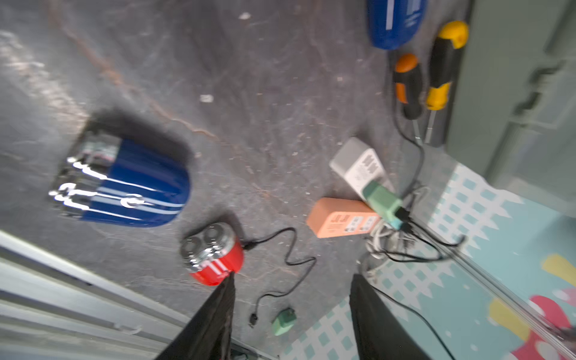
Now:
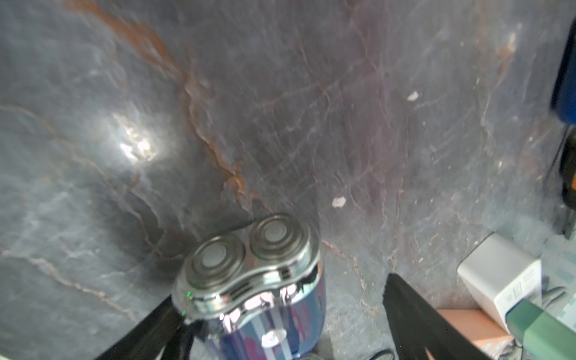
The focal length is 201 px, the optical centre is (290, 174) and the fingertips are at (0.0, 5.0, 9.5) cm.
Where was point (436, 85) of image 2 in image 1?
[262, 9]
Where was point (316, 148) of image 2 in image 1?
[173, 52]
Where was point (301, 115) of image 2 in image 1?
[151, 24]
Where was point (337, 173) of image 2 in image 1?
[198, 74]
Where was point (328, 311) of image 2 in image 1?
[225, 190]
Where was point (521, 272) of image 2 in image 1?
[359, 156]
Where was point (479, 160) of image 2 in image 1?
[320, 74]
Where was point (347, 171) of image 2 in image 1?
[206, 73]
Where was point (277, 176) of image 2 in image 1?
[146, 72]
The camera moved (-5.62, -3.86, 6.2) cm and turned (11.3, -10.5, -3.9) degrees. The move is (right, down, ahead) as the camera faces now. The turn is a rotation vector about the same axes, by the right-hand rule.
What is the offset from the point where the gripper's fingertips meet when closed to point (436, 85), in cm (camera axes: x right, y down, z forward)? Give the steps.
Match in image 1: (262, 9)
Lens distortion: small
Corrected for the turn = (262, 9) rotated by (-11.3, 10.5, 3.9) degrees = (309, 67)
Disparity in x = 309 - 436 = -127 px
Pixels from centre = 309 - 290 = 19 px
Depth = (focal length * move right - pixels from centre * move ahead) / disparity = (201 * (-5.62) - 19 * 6.2) / (-127) = (-1129.62 - 117.8) / (-127) = -1247.42 / (-127) = 9.8 cm
Right of the camera: about 7.2 cm
Down from the camera: about -4.1 cm
From the fingertips = (right, down, depth) - fingertips = (7.2, -4.1, 9.8) - (0.0, 5.0, 9.5) = (7.2, -9.1, 0.3) cm
Is that point where the fingertips would close? no
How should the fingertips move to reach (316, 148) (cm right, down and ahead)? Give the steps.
Match in image 1: (173, 52)
Lens distortion: small
Corrected for the turn = (173, 52) rotated by (-11.3, 10.5, 3.9) degrees = (232, 103)
Disparity in x = 232 - 316 = -84 px
Pixels from centre = 232 - 290 = -58 px
Depth = (focal length * move right - pixels from centre * move ahead) / disparity = (201 * (-5.62) - (-58) * 6.2) / (-84) = (-1129.62 - (-359.6)) / (-84) = -770.02 / (-84) = 9.2 cm
Right of the camera = (x - centre x) * depth / focal length = (316 - 290) * 9.2 / 201 = 1.2 cm
Down from the camera = (y - centre y) * depth / focal length = (148 - 174) * 9.2 / 201 = -1.2 cm
From the fingertips = (right, down, depth) - fingertips = (1.2, -1.2, 9.2) - (0.0, 5.0, 9.5) = (1.2, -6.2, -0.3) cm
Is that point where the fingertips would close? no
